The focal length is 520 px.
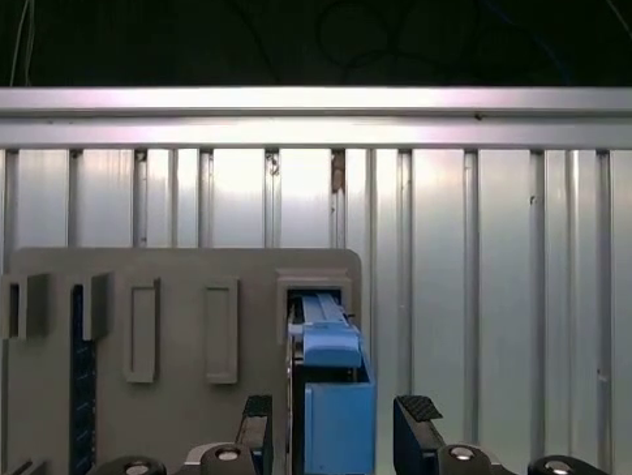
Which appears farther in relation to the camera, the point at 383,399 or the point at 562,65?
the point at 562,65

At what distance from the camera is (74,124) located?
308 millimetres

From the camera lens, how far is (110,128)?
308mm

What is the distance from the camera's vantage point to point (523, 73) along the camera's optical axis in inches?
44.90

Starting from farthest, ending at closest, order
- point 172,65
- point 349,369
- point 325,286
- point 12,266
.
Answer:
point 172,65 > point 12,266 > point 325,286 > point 349,369

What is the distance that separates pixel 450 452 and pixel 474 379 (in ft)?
0.686

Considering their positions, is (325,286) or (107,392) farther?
(107,392)

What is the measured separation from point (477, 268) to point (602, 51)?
42.56 inches

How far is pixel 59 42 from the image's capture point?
44.44 inches

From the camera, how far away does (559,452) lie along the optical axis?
0.314 meters

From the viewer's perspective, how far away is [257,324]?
30.0cm

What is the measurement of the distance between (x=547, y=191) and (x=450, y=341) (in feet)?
0.355

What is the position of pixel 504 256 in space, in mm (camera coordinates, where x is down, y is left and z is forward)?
(11, -114, 314)

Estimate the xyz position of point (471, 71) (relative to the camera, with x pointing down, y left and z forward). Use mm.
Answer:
(-368, -343, 1137)

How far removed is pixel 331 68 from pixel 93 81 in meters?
0.536

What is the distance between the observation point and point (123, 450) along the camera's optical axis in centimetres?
30.1

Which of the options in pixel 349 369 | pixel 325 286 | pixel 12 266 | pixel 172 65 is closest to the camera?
pixel 349 369

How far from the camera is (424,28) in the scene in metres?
1.133

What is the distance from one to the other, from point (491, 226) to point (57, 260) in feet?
0.850

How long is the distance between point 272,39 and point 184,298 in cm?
95.5

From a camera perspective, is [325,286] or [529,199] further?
[529,199]

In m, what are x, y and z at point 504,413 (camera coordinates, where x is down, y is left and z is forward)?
(0.105, -0.113, 0.314)

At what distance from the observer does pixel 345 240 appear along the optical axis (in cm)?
31.2
